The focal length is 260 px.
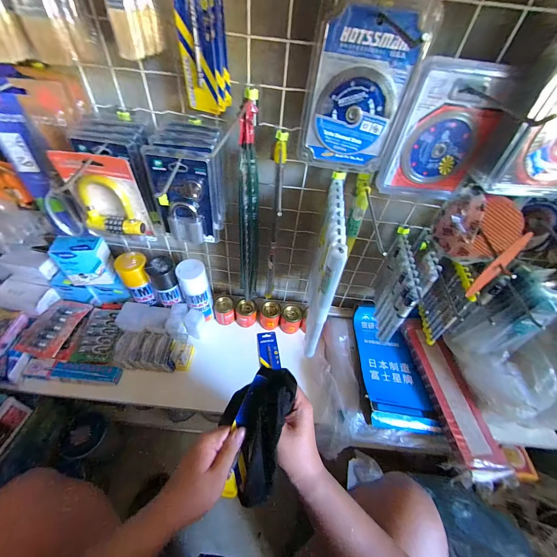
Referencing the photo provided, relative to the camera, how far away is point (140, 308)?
636 mm

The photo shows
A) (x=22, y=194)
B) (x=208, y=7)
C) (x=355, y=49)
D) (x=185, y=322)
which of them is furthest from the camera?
(x=185, y=322)

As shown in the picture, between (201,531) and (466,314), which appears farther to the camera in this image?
(201,531)

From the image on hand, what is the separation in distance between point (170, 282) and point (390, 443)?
1.979ft

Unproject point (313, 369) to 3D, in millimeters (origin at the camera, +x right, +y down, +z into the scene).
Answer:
(85, 223, 644)

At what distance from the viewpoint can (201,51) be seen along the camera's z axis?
0.314 metres

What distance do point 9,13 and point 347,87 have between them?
37.5cm

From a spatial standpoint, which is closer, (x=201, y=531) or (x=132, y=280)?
(x=132, y=280)

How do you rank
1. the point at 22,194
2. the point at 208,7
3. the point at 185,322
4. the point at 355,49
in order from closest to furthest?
1. the point at 208,7
2. the point at 355,49
3. the point at 22,194
4. the point at 185,322

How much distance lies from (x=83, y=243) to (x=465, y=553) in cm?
100.7

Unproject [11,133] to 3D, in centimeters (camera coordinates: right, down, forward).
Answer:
(-39.2, -21.3, 38.8)

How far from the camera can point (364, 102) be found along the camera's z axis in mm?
356

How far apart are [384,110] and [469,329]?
1.531 feet

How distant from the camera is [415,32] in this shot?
305 millimetres

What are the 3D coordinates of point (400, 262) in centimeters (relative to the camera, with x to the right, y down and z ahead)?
(23.5, -3.1, 51.1)

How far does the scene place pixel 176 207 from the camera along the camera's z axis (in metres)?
0.400

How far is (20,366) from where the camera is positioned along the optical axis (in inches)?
22.95

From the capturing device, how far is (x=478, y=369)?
56.0 cm

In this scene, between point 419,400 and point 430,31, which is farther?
point 419,400

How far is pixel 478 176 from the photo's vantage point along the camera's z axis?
0.382 meters

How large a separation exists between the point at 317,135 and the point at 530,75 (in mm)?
254

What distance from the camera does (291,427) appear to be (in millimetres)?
362

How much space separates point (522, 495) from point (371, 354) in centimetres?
50.5
